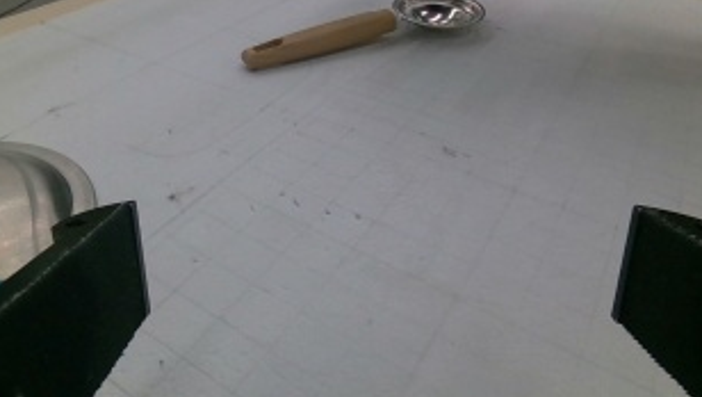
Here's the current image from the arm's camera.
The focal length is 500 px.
**What's the distance to point column 445, row 51 from the camera position in millimetres? Answer in JSON.**
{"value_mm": 397}

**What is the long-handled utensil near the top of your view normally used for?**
Scooping or serving food

**What's the distance to point column 201, row 14 from the camera position in millimetres? Answer in JSON.**
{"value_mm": 433}

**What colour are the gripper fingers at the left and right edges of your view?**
The gripper fingers are black.

**How far back from the lens is point column 206, row 7 in millimetres? Answer in JSON.**
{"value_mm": 447}

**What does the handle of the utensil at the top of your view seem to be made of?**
Wood

**From where this photo was taken, how far away is the spoon seen at column 361, row 30 in millimetres? Answer in JSON.**
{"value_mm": 376}

